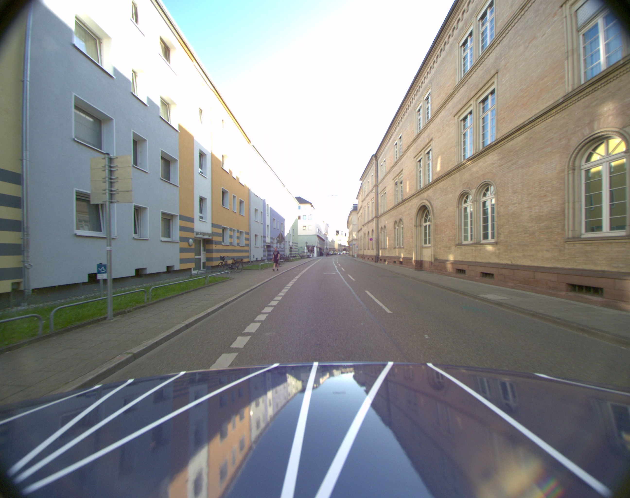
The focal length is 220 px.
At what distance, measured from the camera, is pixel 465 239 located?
1159 cm

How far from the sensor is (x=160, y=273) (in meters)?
9.81

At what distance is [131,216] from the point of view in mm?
8580

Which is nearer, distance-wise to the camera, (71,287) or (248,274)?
(71,287)

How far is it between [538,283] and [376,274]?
901 cm

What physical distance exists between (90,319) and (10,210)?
320 cm

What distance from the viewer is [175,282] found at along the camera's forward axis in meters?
10.2

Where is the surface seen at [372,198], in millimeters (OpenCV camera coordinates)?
(7849, -7286, 30679)

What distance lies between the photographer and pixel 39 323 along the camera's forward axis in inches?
186

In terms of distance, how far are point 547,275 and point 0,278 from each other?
14.5 m

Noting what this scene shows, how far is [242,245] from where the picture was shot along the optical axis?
20334 mm

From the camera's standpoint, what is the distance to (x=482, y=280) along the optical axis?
9.92 meters

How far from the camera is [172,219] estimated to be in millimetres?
10969

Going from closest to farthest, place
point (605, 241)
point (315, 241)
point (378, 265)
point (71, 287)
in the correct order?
point (605, 241)
point (71, 287)
point (378, 265)
point (315, 241)

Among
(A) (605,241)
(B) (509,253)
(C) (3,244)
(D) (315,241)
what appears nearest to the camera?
(C) (3,244)

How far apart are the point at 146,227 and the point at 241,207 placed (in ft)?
38.0

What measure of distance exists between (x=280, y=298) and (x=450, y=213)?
421 inches

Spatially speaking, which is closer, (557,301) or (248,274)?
(557,301)

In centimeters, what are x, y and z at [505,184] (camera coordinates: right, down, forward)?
(742, -263, 868)

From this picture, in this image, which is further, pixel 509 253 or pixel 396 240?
pixel 396 240

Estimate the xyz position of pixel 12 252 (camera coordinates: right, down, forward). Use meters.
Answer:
(-7.06, 0.01, 5.14)

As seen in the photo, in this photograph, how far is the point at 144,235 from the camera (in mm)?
9045

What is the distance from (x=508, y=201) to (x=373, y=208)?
23243mm
